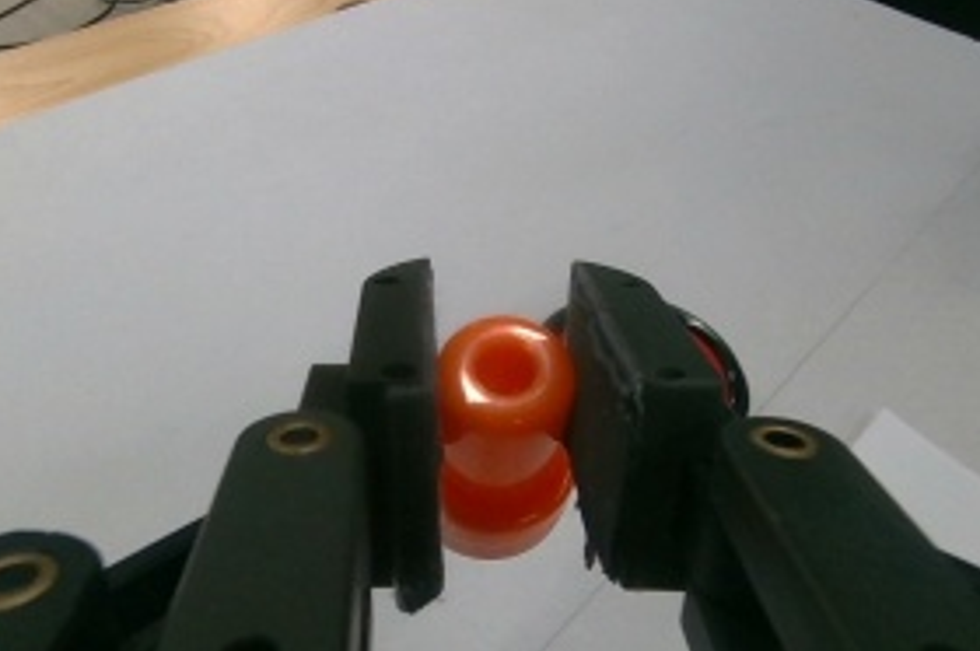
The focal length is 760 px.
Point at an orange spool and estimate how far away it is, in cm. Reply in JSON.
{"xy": [505, 383], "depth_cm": 10.6}
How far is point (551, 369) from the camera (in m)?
0.10
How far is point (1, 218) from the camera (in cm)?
27.3
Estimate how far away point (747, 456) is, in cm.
7.5
